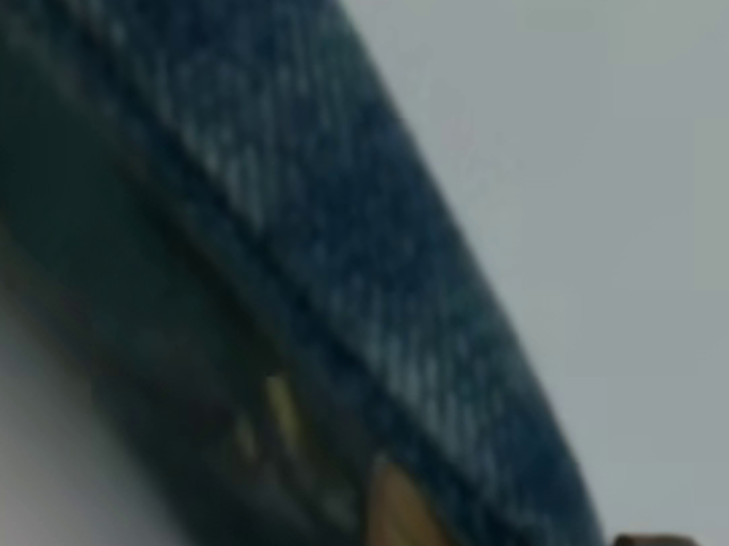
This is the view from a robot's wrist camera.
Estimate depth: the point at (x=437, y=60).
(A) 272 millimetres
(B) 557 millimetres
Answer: A
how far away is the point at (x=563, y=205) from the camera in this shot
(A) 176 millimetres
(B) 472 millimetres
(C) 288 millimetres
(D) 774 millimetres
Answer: C
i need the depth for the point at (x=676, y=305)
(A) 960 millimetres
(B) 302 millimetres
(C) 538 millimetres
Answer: B
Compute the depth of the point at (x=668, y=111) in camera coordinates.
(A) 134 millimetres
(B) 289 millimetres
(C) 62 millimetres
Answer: B
